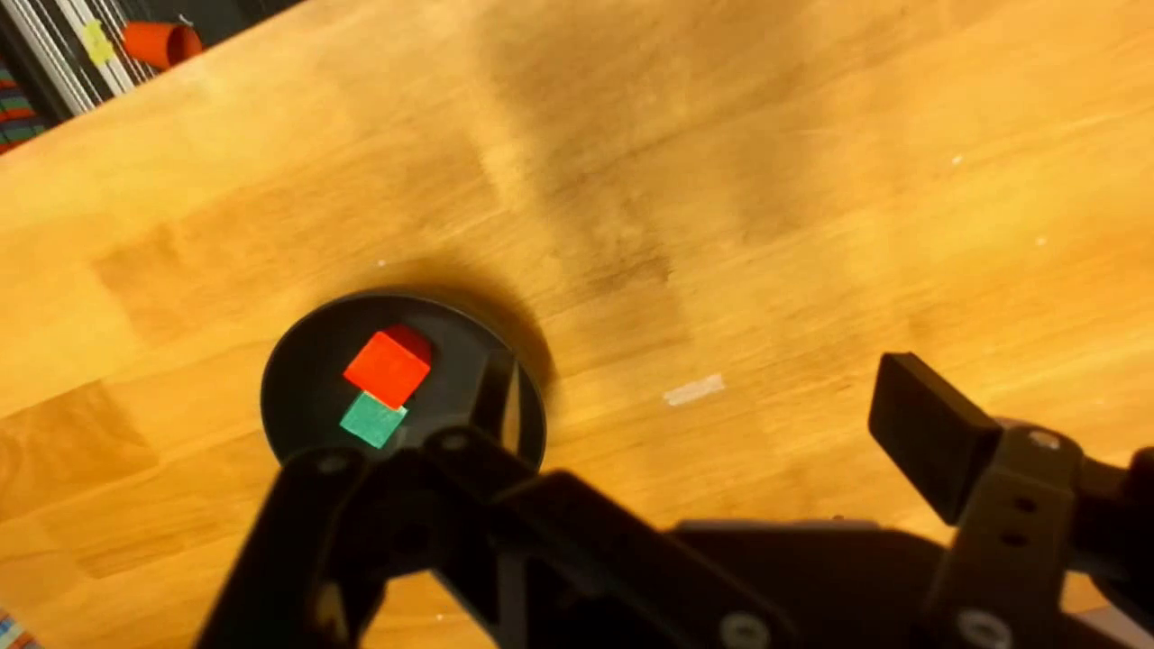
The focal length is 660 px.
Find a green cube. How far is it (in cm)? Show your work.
Location: (371, 421)
Edge pixels: (352, 405), (394, 430)
Size in the image = √((394 - 352)² + (430 - 405)²) = 49 px
Physical size ≈ 3.3 cm
Depth = focal length · physical size / size in the image = 660 · 3.3 / 49 = 44.4 cm
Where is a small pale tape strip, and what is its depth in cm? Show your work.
Location: (693, 389)
Edge pixels: (664, 401), (723, 380)
Size in the image = √((723 - 664)² + (401 - 380)²) = 63 px
Physical size ≈ 4.3 cm
Depth = focal length · physical size / size in the image = 660 · 4.3 / 63 = 45.0 cm
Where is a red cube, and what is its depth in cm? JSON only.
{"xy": [388, 369], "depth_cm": 43.5}
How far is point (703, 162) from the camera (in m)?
0.396
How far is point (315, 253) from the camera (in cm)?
43.6
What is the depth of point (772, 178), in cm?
39.6
